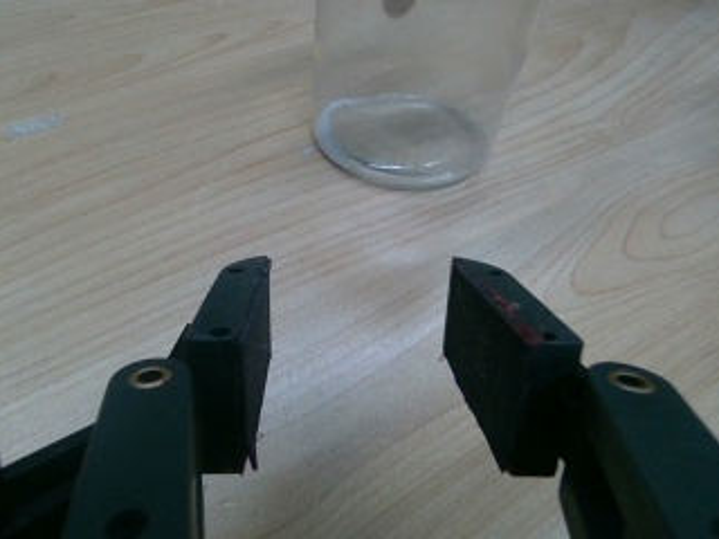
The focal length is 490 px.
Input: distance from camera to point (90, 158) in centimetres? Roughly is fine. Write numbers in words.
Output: Nineteen centimetres.
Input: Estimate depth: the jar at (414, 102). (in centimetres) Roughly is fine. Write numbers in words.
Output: Eighteen centimetres.
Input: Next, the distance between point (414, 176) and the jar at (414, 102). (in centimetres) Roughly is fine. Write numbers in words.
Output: Three centimetres.
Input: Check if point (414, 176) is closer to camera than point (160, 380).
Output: No.
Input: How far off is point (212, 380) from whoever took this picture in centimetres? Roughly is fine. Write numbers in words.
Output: Seven centimetres.
